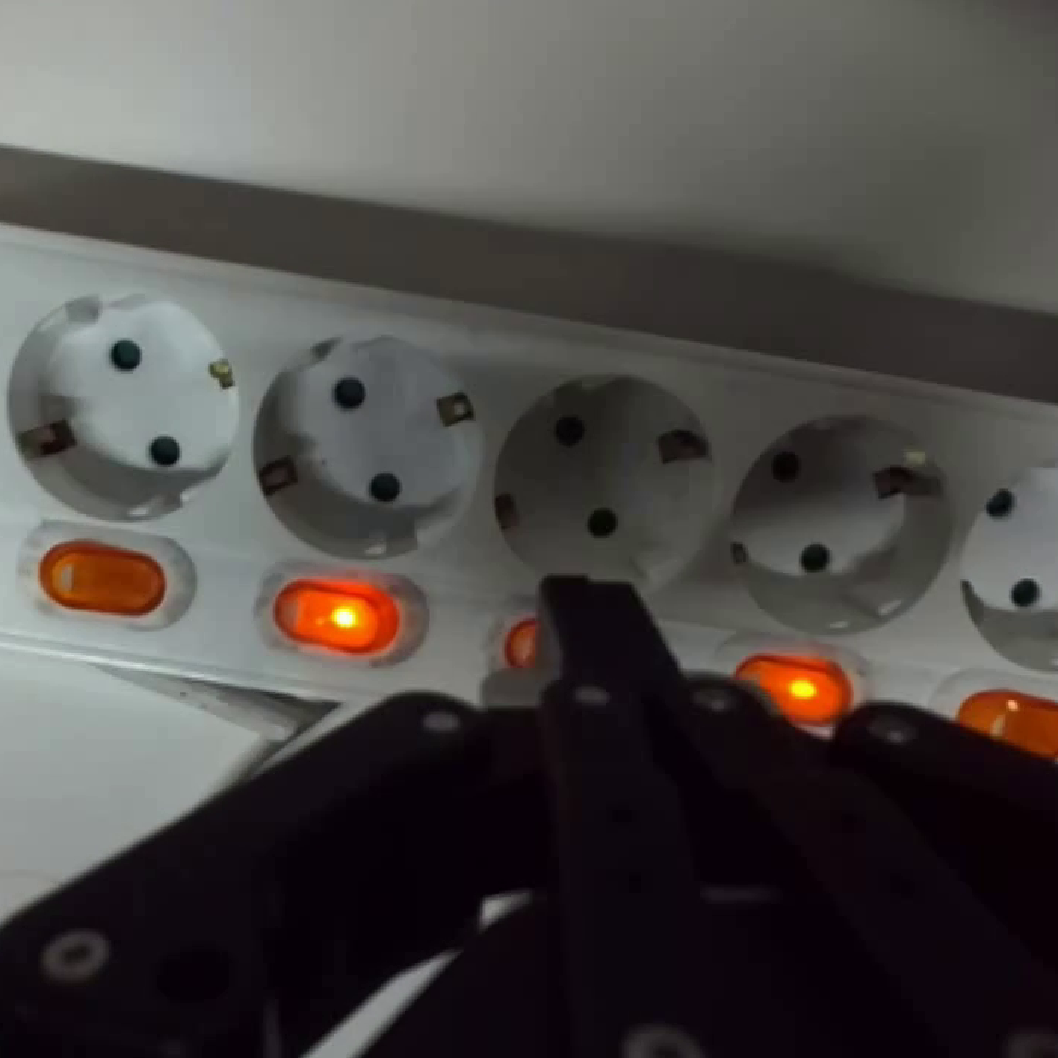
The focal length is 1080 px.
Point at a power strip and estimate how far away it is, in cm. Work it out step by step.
Pixel: (68, 446)
Edges: (499, 669), (555, 323)
Apparent size = √((555 - 499)² + (669 - 323)²) = 351 px
Actual size ≈ 6.2 cm
Distance from the camera = focal length × actual size / apparent size = 1080 × 6.2 / 351 = 19.1 cm
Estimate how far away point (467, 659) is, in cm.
19.7
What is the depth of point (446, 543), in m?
0.191
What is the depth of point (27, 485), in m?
0.189
